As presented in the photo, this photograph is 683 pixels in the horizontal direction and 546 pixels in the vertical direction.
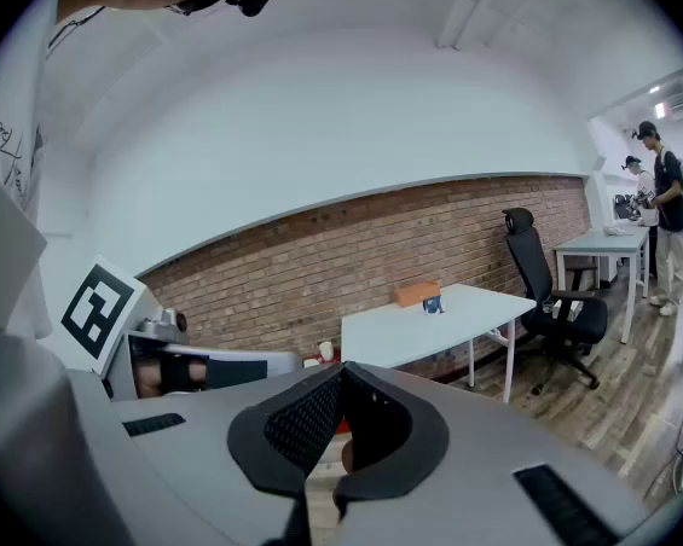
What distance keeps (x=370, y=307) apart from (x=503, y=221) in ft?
3.896

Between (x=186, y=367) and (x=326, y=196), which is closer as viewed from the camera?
(x=186, y=367)

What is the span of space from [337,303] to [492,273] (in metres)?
1.118

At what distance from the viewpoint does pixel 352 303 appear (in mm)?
1107

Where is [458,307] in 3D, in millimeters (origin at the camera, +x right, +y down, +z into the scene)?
(532, 156, 741)

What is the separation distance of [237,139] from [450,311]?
1.519 m

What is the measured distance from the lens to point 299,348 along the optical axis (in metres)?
1.123

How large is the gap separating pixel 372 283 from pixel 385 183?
1.915 ft

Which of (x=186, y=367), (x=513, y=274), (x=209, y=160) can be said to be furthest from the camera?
(x=513, y=274)

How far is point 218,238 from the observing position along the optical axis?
98.3 cm

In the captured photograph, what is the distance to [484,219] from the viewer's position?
1075 mm

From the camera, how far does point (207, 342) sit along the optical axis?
1129mm

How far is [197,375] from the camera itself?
0.346ft

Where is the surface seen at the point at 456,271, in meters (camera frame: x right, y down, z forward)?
(0.757, -0.013, 1.093)

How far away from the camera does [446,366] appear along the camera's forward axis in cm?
114.3

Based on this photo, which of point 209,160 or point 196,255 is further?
point 196,255

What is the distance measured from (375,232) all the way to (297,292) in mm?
600

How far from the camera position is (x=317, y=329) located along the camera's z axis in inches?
43.93

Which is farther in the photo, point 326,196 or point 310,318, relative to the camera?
point 310,318

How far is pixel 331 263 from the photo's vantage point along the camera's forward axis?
1.097 meters

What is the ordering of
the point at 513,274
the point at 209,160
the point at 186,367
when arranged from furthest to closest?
the point at 513,274, the point at 209,160, the point at 186,367

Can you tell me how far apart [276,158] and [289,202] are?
285 millimetres

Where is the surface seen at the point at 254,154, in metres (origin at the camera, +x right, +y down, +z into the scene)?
(-0.513, -0.704, 0.914)
